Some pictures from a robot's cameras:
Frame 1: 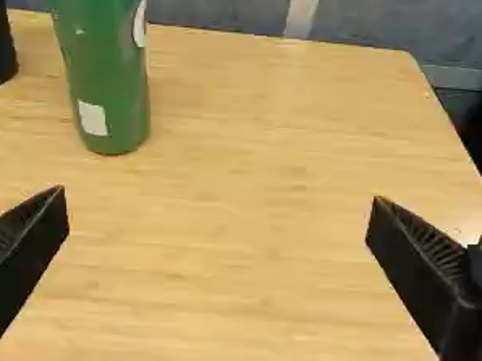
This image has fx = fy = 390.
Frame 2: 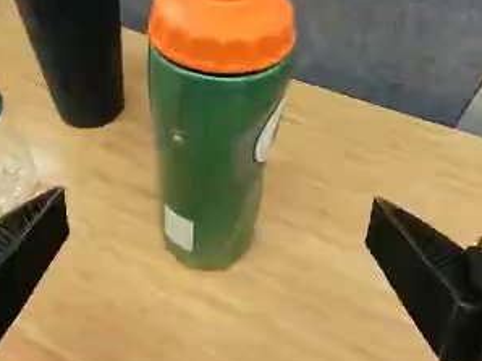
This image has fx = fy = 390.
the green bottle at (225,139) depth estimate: 19.2 cm.
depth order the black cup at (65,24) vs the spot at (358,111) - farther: The spot at (358,111).
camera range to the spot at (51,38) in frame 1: 49.1 cm.
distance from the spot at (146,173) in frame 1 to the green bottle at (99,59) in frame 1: 12.4 cm.
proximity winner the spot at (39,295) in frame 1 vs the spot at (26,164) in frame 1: The spot at (39,295) in frame 1.
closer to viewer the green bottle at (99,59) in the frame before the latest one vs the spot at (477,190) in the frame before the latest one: The green bottle at (99,59) in the frame before the latest one.
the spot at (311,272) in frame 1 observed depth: 33.6 cm.
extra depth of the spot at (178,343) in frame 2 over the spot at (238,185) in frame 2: 4.9 cm.
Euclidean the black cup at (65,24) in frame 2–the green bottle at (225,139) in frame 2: 18.7 cm.
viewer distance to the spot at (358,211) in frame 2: 35.5 cm.
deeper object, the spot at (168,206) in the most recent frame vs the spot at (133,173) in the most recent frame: The spot at (133,173) in the most recent frame.
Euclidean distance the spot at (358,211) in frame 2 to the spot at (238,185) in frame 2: 16.6 cm.
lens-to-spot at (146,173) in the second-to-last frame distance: 37.4 cm.
